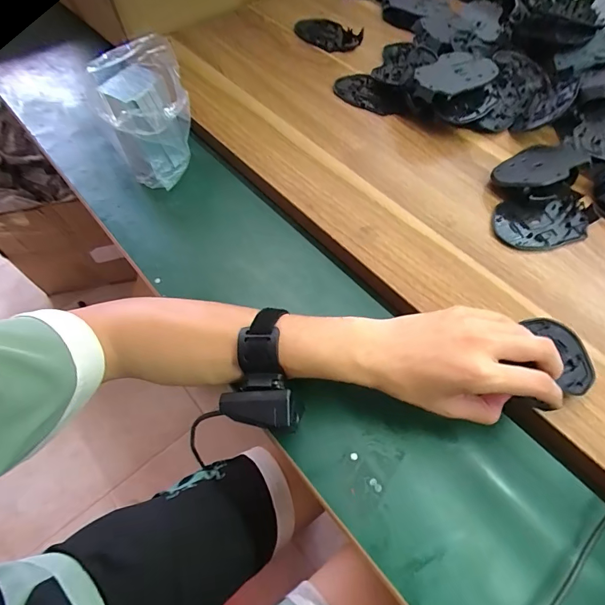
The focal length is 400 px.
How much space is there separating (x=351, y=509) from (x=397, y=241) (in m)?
0.266

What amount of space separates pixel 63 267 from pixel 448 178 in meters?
1.053

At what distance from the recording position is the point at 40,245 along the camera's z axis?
3.434 ft

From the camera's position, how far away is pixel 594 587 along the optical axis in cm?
30.6

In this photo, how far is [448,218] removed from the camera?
45.7cm

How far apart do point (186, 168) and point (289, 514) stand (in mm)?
457

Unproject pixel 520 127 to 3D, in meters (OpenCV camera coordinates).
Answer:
(0.291, -0.233, 0.536)

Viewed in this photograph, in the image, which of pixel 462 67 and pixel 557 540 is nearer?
pixel 557 540

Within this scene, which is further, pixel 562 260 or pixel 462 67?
pixel 462 67

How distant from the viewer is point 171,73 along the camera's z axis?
433 millimetres

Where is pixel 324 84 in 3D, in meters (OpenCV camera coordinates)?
(0.031, -0.308, 0.573)

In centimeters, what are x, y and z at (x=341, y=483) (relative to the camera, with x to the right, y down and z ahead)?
(3.3, 15.4, 34.0)

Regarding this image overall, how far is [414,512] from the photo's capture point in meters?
0.328

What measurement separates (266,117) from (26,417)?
41.3 centimetres

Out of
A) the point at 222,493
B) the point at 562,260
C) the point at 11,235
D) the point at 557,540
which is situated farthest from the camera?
the point at 11,235

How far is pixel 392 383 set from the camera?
0.313 m

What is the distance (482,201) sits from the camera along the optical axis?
47.6 centimetres

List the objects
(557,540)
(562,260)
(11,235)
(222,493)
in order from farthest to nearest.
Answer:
(11,235) → (222,493) → (562,260) → (557,540)

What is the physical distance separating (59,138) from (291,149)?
331 millimetres

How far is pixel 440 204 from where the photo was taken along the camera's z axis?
0.471 metres

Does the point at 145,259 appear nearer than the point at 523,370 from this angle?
No

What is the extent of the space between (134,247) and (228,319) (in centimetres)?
18.8

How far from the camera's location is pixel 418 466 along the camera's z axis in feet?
1.134
